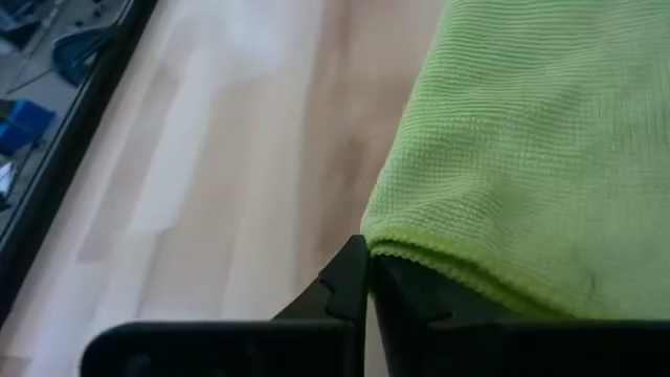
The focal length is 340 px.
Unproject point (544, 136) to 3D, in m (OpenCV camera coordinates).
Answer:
(0.064, -0.017, 0.104)

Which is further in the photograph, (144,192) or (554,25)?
(144,192)

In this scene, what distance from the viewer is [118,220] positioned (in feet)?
0.68

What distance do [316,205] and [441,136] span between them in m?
0.06

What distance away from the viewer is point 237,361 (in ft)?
0.12

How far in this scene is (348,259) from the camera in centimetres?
8.6

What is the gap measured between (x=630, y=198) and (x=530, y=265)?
1.28 inches

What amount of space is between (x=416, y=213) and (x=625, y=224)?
54 millimetres

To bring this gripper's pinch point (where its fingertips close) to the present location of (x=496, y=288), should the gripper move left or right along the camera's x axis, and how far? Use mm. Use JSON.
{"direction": "right", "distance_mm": 31}

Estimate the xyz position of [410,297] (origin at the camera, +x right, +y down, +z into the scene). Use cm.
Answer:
(1.4, 2.1, 6.6)

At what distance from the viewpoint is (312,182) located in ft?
0.49

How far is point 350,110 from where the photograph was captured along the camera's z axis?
0.16 meters

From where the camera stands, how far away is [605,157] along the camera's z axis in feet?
0.32

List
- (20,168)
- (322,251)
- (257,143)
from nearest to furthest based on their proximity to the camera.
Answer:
(322,251) < (257,143) < (20,168)

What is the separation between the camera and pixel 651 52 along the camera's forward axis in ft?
0.34

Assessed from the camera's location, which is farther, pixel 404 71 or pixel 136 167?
pixel 136 167

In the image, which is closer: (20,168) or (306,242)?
(306,242)

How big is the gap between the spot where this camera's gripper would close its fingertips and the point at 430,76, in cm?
6.6

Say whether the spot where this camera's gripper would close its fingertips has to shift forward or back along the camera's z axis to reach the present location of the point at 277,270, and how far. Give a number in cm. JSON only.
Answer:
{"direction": "forward", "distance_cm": 2.8}

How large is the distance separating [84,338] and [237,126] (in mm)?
137

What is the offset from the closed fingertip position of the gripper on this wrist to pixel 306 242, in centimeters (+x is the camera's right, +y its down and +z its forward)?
(-2.3, 0.1, 2.8)

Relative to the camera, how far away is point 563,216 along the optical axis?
94 millimetres

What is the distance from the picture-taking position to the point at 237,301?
0.14m

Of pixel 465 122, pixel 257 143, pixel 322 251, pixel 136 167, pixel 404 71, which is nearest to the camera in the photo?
pixel 465 122

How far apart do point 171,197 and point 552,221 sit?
18.4 cm

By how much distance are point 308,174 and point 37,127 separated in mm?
278

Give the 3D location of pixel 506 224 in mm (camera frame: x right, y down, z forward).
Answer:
(47, 9, 95)
